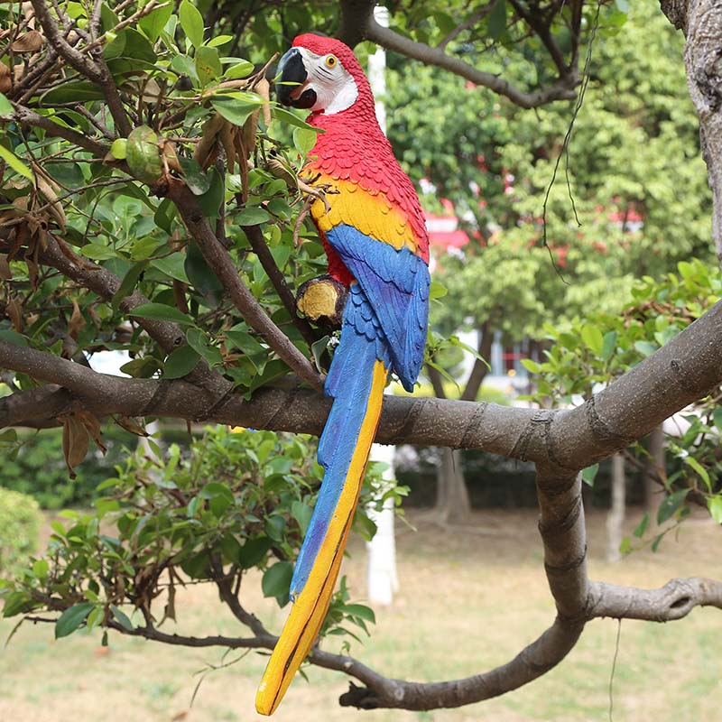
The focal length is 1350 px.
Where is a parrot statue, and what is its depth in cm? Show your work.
Location: (369, 320)
Endpoints: (272, 710), (353, 55)
Apparent span = √((353 - 272)² + (710 - 55)²) = 660 px
Physical span ≈ 59.0 cm
Depth = focal length · physical span / apparent span = 1350 · 59.0 / 660 = 120.7 cm
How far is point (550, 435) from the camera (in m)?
1.213
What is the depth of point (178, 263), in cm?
115.6
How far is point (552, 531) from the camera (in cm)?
143.4
